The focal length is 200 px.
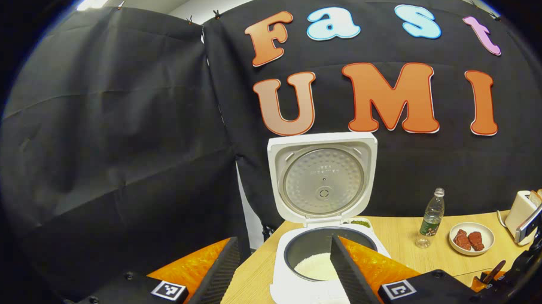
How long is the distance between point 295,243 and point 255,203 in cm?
76.1

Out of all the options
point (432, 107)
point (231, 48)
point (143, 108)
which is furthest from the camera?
point (231, 48)

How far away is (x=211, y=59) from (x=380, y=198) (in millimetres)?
1268

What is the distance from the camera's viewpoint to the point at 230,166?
107.7 centimetres

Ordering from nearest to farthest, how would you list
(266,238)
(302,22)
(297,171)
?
(297,171) → (302,22) → (266,238)

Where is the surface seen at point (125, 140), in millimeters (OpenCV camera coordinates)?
(-533, -60, 551)

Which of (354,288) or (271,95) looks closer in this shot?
(354,288)

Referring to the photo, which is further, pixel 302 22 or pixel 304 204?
pixel 302 22

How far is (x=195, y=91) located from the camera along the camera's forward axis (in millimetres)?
928

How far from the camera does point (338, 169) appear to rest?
1.370ft

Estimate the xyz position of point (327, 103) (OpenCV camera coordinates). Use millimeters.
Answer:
(234, -233, 754)

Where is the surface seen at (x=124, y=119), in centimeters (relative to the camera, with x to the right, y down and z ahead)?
(-55.1, -14.8, 55.3)

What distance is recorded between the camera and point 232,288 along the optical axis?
0.424m

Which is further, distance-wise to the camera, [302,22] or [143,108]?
[302,22]

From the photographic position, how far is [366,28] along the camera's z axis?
1.839 ft

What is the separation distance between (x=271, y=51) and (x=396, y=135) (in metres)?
0.728

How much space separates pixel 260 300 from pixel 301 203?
341 millimetres

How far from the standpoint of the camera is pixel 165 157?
70.4 cm

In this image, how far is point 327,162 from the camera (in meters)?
0.414

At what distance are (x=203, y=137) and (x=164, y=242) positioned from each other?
59.8cm

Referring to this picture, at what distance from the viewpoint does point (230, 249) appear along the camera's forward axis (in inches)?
4.66

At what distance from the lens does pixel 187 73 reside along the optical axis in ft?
2.912

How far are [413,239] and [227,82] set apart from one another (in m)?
1.237
